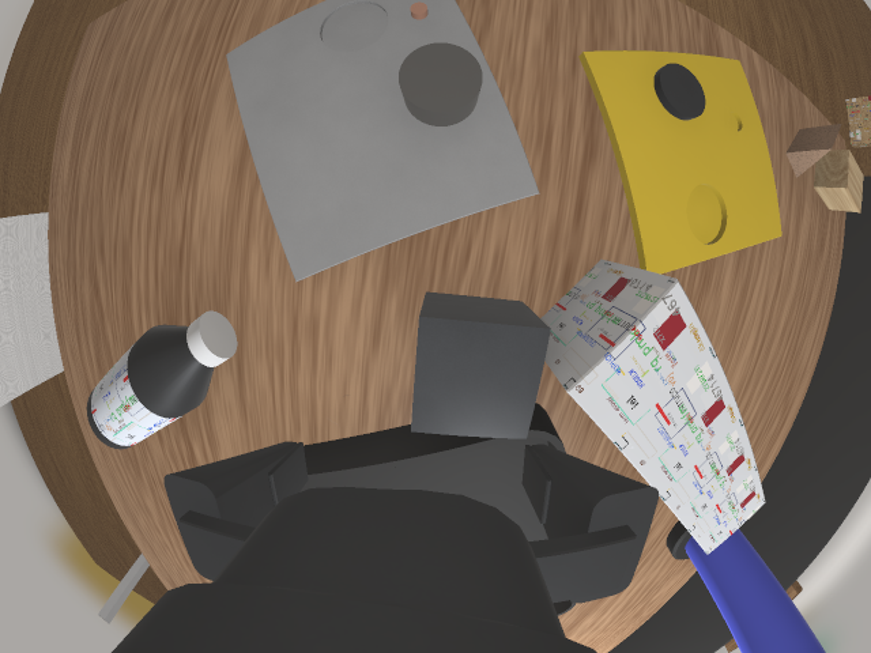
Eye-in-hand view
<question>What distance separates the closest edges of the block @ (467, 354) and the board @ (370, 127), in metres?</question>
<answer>~0.032 m.</answer>
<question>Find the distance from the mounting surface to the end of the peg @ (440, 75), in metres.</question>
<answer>~0.023 m.</answer>
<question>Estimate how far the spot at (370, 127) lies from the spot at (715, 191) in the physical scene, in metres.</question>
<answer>~0.219 m.</answer>
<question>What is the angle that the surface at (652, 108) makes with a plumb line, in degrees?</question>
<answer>~90 deg.</answer>
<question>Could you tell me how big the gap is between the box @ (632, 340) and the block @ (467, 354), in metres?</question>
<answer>~0.004 m.</answer>
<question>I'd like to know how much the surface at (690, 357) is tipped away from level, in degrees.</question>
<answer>~0 deg.</answer>
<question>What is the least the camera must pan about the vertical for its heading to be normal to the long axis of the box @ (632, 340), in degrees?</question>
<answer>~44 deg.</answer>
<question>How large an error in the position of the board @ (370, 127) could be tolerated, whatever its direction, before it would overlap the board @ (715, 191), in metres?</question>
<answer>~0.057 m.</answer>
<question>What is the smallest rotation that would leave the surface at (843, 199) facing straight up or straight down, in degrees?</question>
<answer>~89 deg.</answer>
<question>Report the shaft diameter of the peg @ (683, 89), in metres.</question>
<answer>~0.038 m.</answer>
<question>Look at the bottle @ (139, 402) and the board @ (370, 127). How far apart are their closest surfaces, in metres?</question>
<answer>~0.052 m.</answer>
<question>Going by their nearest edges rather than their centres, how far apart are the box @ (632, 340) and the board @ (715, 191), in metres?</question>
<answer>~0.015 m.</answer>
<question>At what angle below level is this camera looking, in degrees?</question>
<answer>~74 deg.</answer>
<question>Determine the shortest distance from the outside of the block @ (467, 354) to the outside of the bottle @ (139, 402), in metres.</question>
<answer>~0.108 m.</answer>
